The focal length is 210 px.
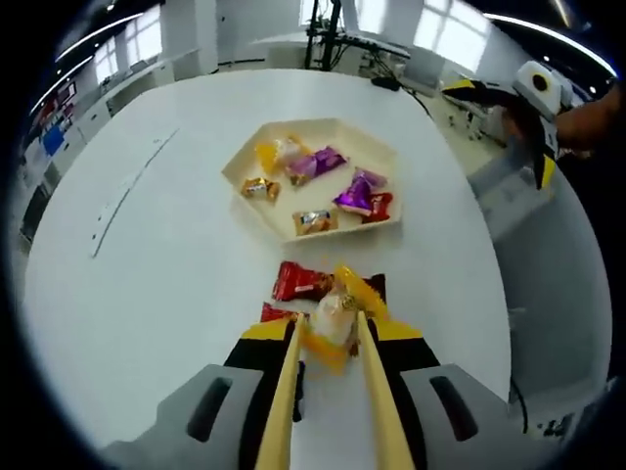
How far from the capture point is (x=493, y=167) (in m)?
0.27

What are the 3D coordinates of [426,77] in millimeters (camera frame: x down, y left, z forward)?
(-1923, -1230, 1824)

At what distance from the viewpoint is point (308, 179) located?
242mm

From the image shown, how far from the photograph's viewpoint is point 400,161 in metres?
0.30

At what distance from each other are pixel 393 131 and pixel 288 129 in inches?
8.24

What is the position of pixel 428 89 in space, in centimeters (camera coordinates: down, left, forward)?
(-174.1, -122.9, 186.3)

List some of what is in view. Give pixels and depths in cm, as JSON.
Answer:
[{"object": "white table", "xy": [176, 284], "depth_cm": 16.1}, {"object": "cream six-sided tray", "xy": [245, 186], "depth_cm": 21.4}, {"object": "yellow wrapper", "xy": [337, 318], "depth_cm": 12.9}]

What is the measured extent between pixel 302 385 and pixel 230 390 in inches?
4.48

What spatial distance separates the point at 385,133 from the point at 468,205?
7.70 inches

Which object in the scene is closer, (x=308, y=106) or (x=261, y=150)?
(x=261, y=150)

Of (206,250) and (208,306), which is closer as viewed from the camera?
(208,306)

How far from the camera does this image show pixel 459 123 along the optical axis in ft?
8.00

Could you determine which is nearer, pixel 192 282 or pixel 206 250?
pixel 192 282

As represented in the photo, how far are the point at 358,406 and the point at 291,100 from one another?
51.9 centimetres

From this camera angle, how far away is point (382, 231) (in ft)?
0.74

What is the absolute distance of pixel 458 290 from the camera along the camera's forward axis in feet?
0.64

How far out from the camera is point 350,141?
287 mm

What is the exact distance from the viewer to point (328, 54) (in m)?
0.64
